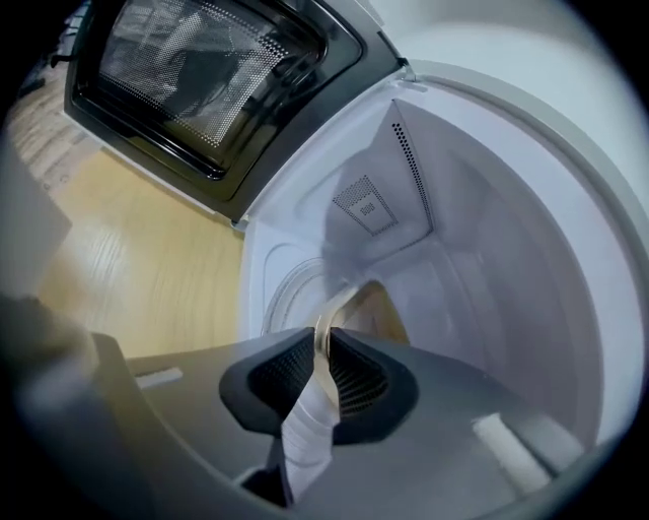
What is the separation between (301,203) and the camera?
17.0cm

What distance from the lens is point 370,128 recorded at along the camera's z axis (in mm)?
97

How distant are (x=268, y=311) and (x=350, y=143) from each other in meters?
0.17

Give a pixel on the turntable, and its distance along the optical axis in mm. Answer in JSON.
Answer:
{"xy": [283, 296], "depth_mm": 158}

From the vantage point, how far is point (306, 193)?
0.16m

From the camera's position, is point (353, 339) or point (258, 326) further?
point (258, 326)

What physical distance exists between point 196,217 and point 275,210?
0.349ft

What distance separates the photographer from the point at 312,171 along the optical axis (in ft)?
0.42

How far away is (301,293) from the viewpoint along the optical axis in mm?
172

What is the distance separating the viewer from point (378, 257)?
323 millimetres

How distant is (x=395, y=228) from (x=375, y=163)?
15.0cm

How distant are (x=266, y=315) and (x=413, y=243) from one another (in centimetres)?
29.5

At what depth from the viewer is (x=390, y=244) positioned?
29.9cm

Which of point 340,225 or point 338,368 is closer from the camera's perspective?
point 338,368

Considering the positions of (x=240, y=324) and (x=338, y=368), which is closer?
(x=338, y=368)

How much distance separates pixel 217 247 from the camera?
0.17 meters

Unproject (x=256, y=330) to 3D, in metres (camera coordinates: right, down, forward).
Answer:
(-0.063, 0.067, 0.125)

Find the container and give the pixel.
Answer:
(343, 308)

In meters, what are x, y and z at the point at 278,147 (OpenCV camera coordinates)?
(-0.041, -0.096, 0.115)
